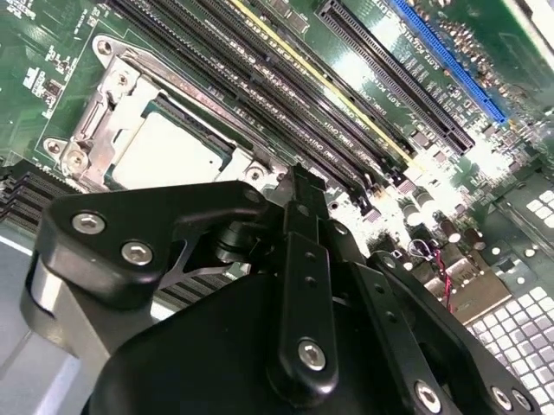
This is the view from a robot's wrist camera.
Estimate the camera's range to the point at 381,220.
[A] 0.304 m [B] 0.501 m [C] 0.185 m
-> [C] 0.185 m
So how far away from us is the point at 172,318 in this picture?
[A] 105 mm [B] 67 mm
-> [B] 67 mm
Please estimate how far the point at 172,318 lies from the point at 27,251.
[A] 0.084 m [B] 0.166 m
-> [B] 0.166 m
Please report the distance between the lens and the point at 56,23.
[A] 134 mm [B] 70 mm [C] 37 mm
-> [A] 134 mm
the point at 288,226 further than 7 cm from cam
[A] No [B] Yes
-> [B] Yes
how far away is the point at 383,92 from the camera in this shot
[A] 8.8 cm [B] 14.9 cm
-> [B] 14.9 cm
